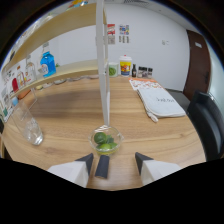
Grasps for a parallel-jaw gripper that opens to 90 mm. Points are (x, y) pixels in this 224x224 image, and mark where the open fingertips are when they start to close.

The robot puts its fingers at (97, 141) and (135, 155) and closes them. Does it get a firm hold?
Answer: No

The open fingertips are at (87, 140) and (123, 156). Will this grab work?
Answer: Yes

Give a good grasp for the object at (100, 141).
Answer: [[86, 148], [125, 152]]

